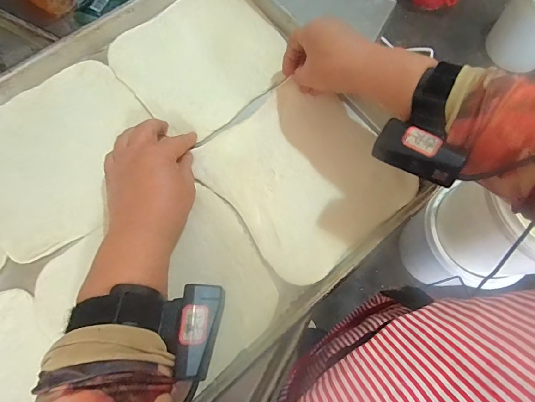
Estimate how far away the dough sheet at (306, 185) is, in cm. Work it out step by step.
Edge pixels: (217, 131), (336, 265)
Actual size ≈ 19.6 cm
Size in the image = √((336 - 217)² + (265 - 131)²) = 179 px
Focal length ≈ 360 px
Depth = focal length × actual size / size in the image = 360 × 19.6 / 179 = 39.4 cm
